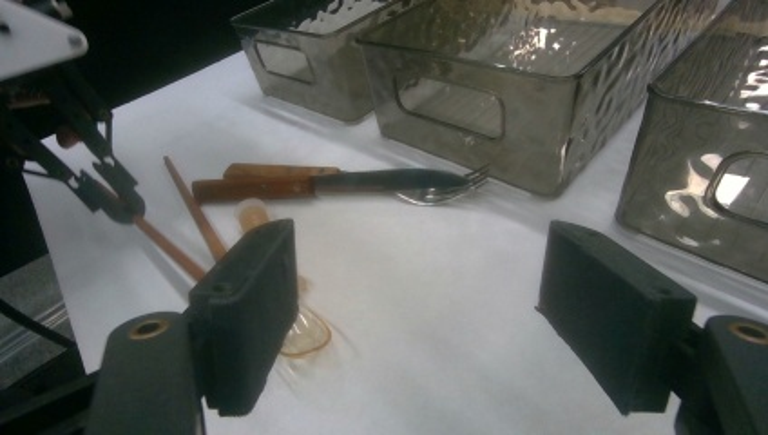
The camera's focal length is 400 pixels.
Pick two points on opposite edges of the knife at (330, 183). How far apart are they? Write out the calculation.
Actual span ~ 19.6 cm
Edge pixels: (192, 191), (464, 177)
Span in the image = sqrt((464 - 192)**2 + (191 - 177)**2) = 272 px
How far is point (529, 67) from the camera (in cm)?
34.7
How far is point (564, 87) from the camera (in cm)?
18.2
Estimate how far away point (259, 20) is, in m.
0.390
